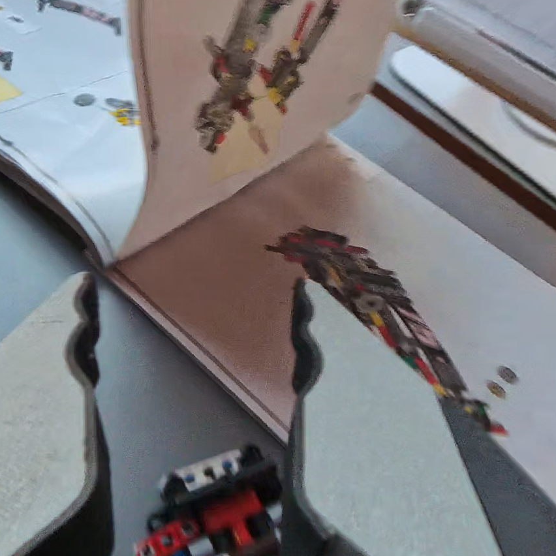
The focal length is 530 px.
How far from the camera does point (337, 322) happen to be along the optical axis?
0.117 m

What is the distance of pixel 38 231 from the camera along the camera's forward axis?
0.262m

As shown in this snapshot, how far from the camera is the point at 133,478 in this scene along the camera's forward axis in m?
0.202

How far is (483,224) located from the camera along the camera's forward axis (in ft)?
1.192

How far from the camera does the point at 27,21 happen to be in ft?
1.177

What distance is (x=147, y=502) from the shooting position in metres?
0.197

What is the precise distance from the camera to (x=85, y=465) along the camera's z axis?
0.237 ft

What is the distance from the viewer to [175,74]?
0.639 ft

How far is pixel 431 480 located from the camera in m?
0.079

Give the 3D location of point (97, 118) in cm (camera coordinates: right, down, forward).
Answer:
(-10.7, -9.1, 30.2)
